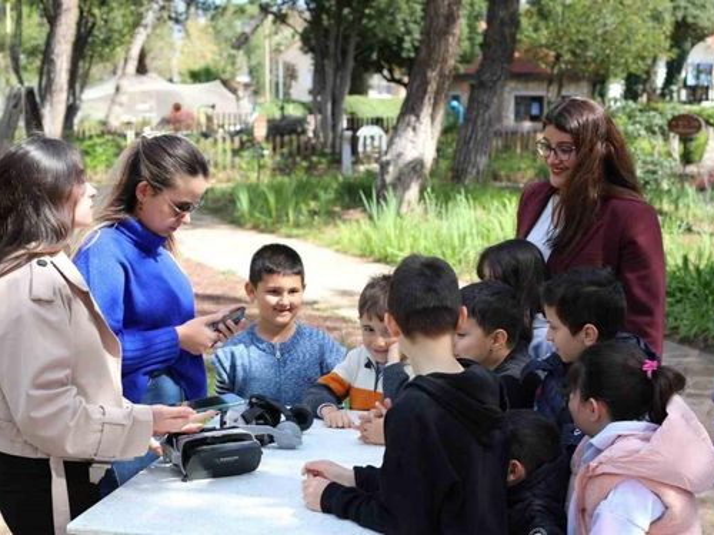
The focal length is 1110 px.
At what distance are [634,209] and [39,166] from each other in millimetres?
1982

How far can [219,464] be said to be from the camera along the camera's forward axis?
2979 millimetres

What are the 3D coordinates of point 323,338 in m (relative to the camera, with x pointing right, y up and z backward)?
(-0.13, -0.27, -4.19)

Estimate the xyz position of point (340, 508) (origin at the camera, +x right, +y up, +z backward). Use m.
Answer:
(-0.04, -0.59, -2.73)

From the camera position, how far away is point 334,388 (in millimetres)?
3946

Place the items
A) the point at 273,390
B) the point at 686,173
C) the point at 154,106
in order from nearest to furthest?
the point at 273,390 < the point at 686,173 < the point at 154,106

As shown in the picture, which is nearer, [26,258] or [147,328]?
[26,258]

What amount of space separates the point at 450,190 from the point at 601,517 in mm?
12854

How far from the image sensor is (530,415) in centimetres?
288

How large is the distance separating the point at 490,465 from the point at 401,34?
29584 millimetres

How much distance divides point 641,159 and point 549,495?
15657 millimetres

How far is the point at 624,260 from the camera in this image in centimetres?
378

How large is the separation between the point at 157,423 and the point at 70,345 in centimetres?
31

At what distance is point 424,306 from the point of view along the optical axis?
258 centimetres

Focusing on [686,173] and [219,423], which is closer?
[219,423]

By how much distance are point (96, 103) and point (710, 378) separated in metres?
46.4

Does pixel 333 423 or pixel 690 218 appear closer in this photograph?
pixel 333 423

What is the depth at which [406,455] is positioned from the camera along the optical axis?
247 centimetres

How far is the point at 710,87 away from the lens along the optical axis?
45440mm

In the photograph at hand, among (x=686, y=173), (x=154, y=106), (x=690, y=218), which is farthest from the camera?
(x=154, y=106)

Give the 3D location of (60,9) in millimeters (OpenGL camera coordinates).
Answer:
(-4083, 3561, -15378)

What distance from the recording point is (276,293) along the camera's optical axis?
13.1 ft

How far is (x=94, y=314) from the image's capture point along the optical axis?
2840 millimetres
